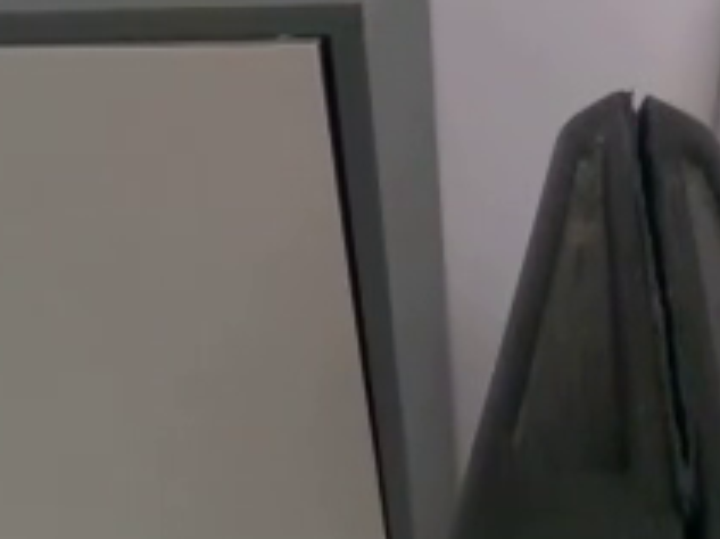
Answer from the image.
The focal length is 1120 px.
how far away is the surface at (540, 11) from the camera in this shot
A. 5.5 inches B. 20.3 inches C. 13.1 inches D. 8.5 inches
B.
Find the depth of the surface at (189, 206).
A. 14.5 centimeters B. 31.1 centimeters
B.
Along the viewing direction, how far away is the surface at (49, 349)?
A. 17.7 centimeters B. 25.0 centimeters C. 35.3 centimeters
C.
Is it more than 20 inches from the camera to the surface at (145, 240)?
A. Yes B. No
B.
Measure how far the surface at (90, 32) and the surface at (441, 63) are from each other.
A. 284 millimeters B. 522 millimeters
A.
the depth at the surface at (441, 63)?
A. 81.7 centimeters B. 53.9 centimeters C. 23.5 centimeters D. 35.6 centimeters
B.
